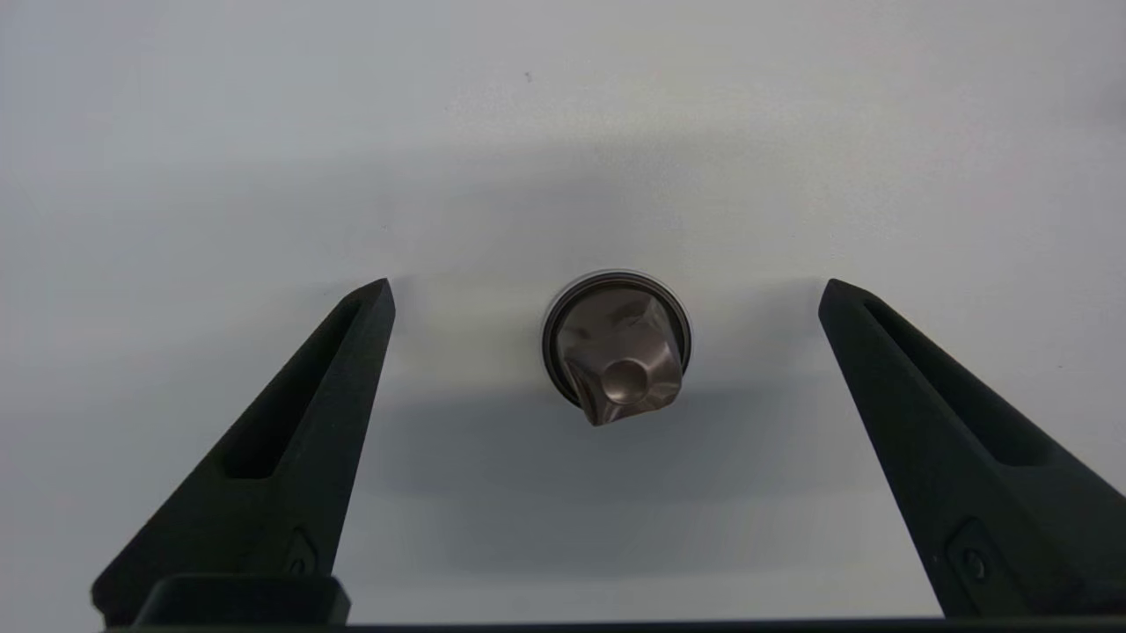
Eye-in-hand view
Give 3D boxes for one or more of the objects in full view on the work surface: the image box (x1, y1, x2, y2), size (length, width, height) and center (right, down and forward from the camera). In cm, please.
1. brown coffee capsule: [543, 271, 691, 426]; [3.4, 2.5, 2.9]; [1.1, 0.5, 12.1] cm

